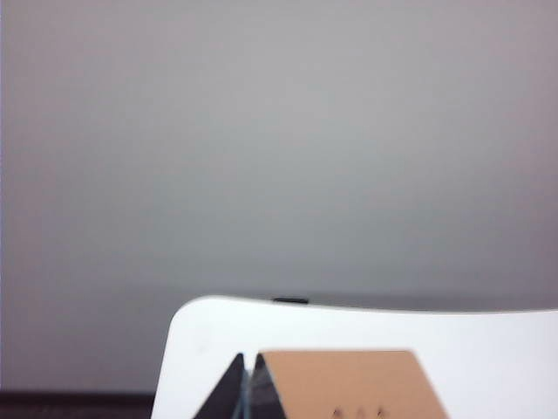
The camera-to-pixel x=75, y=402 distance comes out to 108.2 centimetres.
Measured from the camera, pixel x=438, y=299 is 98.7 centimetres away.
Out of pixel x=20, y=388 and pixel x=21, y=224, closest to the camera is pixel x=21, y=224.
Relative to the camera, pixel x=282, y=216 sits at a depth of 84.7 centimetres.
